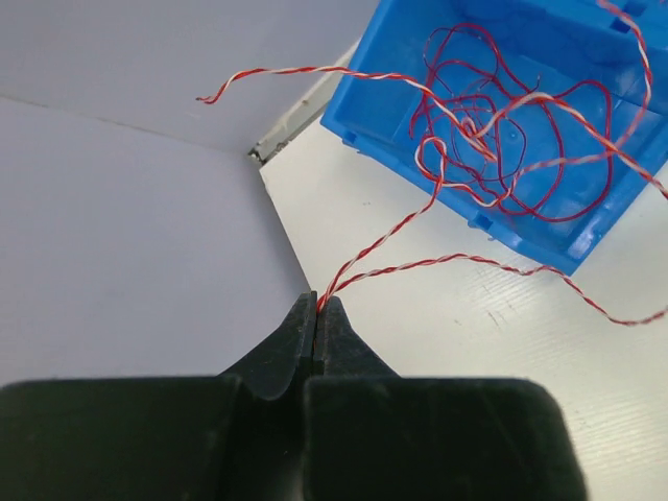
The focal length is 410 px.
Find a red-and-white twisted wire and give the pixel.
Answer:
[411, 216]

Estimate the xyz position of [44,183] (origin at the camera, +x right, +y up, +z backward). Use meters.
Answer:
(-0.248, 0.062, -0.342)

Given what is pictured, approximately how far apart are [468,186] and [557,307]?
13.8cm

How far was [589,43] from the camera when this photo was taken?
27.7 cm

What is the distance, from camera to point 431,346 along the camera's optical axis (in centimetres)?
43.0

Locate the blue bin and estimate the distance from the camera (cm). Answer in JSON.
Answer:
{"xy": [585, 245], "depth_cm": 30.8}

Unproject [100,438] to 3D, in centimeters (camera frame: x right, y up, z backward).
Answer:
(-1.8, -1.4, -3.1)

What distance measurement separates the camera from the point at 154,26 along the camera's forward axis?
35.9 centimetres

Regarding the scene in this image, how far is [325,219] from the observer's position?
1.639 ft

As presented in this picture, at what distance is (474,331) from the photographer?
1.331 feet

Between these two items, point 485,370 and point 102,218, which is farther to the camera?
point 485,370

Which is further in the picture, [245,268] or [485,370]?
[245,268]

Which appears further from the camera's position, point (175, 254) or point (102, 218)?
point (175, 254)

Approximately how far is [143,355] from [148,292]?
2.34 inches

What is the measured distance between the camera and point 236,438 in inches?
1.54

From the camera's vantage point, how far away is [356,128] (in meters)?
0.374

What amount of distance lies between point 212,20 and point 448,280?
33.9 cm

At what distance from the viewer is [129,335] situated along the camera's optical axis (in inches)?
13.19

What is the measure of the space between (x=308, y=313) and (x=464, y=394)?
8.8 centimetres
